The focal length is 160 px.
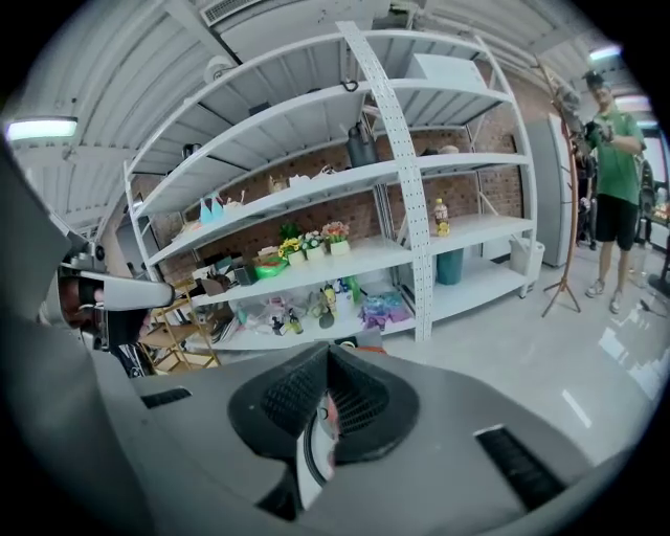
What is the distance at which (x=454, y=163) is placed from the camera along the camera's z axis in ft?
1.821

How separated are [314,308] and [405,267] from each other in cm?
84.5

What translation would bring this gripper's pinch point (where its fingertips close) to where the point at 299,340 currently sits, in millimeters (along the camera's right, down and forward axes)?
(-190, 430, 849)

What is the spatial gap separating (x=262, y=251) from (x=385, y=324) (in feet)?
3.618

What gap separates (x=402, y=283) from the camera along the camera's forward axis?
51.94 inches

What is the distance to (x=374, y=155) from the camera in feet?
2.038

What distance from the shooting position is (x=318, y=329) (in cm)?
100.6

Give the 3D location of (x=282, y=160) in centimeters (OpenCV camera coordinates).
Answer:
(-38.5, -84.1, 109.8)

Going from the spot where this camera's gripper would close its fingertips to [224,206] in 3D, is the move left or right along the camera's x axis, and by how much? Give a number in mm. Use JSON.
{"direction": "left", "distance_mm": 580}

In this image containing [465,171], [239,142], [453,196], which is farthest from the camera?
[453,196]

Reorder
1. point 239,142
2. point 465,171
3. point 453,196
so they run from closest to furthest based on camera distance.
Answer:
point 239,142
point 465,171
point 453,196

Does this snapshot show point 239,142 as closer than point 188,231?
Yes

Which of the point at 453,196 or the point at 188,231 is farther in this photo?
the point at 453,196

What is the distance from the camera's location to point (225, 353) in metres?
1.198

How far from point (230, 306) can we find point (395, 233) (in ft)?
5.633

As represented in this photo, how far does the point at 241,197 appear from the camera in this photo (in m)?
1.274

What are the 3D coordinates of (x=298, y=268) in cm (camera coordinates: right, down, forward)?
(-19.2, 1.5, 95.1)

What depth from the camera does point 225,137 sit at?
56.5 centimetres

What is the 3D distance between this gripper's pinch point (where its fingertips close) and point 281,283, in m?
0.757

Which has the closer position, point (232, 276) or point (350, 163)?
point (232, 276)

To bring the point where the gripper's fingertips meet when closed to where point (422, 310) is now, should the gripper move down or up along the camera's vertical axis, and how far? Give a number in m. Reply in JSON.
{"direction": "down", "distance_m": 0.200}

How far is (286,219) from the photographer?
1.330 meters

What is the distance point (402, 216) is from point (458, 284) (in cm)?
71.2

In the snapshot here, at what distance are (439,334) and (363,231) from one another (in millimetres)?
970

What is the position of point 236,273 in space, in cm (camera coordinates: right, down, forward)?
(-55.6, 4.6, 85.3)

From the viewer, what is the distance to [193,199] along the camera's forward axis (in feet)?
3.765

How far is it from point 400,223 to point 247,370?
4.737ft
